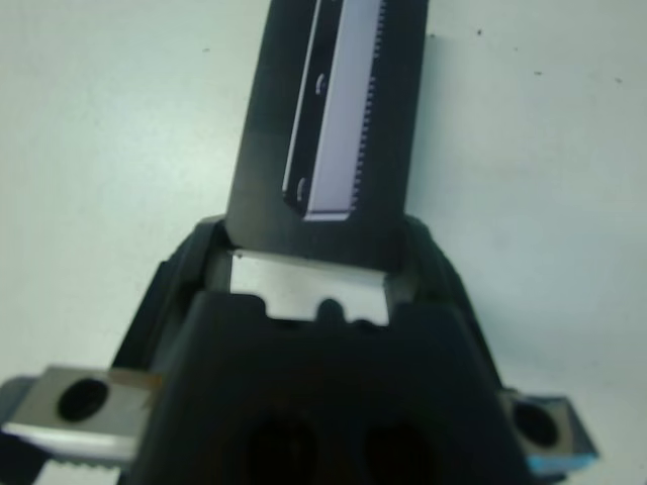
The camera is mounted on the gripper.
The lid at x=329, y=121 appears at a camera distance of 10 centimeters.
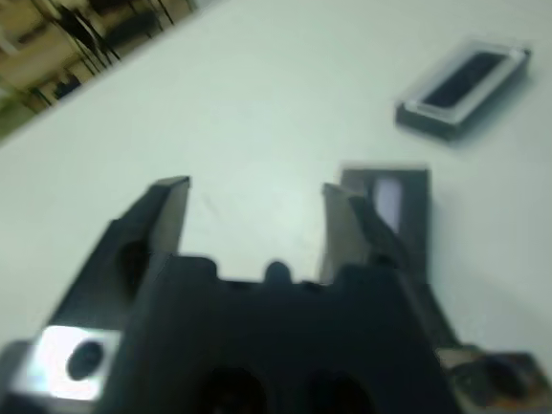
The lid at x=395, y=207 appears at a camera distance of 18 centimeters.
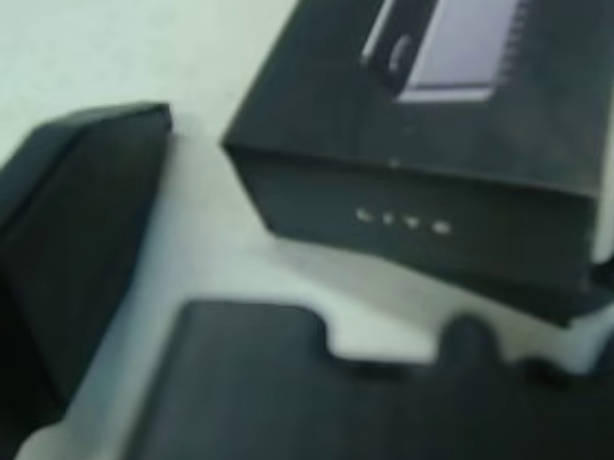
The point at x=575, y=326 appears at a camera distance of 11 centimeters.
